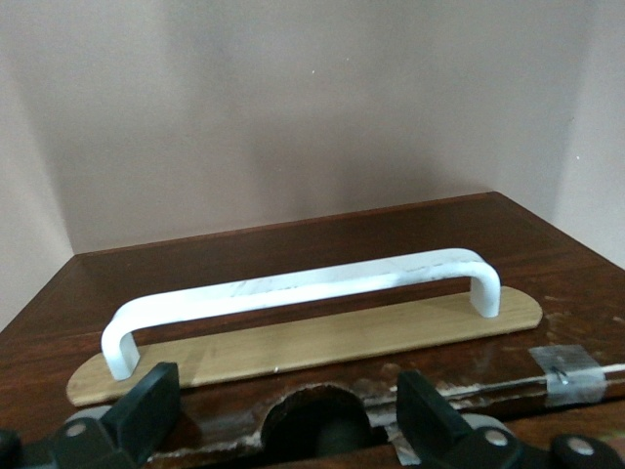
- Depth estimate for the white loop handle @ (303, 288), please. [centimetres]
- Its depth is about 14.7 cm.
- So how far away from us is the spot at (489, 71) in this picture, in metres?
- I'd say 0.272 m.
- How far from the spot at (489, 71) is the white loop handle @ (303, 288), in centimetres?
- roughly 23.0 cm
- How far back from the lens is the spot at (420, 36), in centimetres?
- The depth is 25.7 cm.
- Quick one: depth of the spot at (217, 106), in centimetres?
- I'd say 26.2 cm.
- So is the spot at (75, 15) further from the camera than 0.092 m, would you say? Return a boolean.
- true
